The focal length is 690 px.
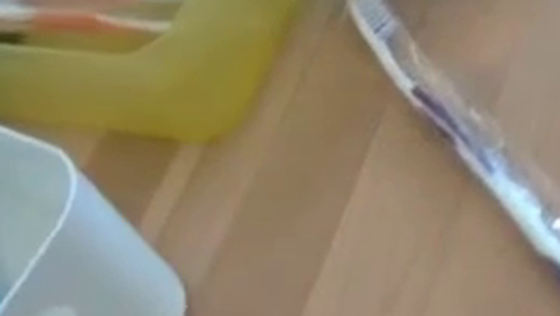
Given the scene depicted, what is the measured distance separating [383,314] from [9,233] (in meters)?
0.185

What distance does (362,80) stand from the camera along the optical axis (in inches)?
12.44

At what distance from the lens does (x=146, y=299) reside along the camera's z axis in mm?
256

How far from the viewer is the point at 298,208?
290 millimetres

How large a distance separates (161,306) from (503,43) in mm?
178

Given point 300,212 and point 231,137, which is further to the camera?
point 231,137

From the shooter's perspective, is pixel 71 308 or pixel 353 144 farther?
pixel 353 144

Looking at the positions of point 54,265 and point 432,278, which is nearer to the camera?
point 54,265

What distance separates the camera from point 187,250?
0.985ft

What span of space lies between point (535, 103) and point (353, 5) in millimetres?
102

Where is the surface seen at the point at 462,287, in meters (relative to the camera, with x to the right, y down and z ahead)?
(0.065, 0.046, 0.238)

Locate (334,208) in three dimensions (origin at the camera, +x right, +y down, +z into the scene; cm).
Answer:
(2.3, 2.0, 28.2)

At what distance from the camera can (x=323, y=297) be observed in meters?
0.260

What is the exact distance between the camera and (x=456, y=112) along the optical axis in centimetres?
27.7

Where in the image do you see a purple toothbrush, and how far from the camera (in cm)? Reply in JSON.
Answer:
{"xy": [479, 176], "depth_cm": 25.6}

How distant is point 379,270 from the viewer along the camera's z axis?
25.7cm

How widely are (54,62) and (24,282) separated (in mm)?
121

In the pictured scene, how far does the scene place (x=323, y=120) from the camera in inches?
12.26
